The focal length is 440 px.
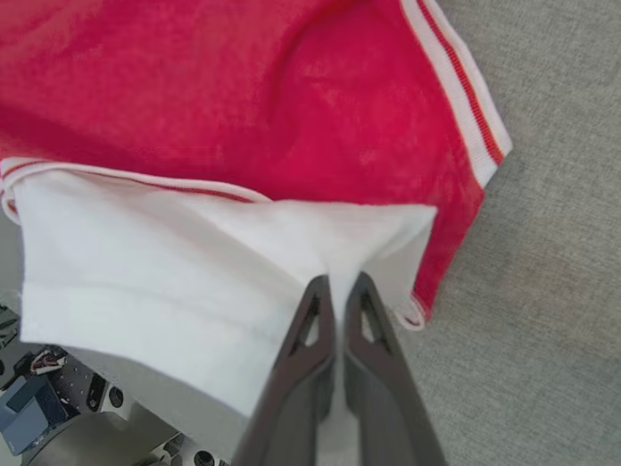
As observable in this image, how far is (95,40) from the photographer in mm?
216

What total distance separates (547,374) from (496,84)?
112mm

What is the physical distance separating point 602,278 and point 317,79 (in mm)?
132

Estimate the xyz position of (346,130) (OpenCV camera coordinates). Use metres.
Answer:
(0.015, -0.040, 0.174)

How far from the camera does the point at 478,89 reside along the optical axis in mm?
160

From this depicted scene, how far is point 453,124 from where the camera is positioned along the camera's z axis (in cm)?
16.2

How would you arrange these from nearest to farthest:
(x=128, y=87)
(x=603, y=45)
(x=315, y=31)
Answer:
(x=603, y=45)
(x=315, y=31)
(x=128, y=87)

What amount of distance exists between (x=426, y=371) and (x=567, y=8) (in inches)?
5.76

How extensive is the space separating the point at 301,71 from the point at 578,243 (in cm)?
12.6

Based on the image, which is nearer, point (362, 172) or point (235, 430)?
point (362, 172)

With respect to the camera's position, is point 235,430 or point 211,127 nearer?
point 211,127

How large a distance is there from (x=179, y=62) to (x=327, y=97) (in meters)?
0.07

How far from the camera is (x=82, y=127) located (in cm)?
22.0

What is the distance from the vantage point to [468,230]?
0.17m

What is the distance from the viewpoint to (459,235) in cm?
16.8

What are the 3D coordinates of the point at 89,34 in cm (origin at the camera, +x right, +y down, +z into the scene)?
(-10.5, -9.4, 21.5)

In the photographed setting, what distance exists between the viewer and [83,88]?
0.718 feet

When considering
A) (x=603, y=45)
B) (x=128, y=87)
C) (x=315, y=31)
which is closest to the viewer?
(x=603, y=45)

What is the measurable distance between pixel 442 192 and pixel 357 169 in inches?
1.34

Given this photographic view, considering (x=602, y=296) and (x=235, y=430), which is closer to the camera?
(x=602, y=296)

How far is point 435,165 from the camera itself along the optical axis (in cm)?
16.0

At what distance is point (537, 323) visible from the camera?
0.16m

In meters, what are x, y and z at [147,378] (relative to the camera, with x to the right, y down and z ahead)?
(-0.084, 0.076, 0.231)
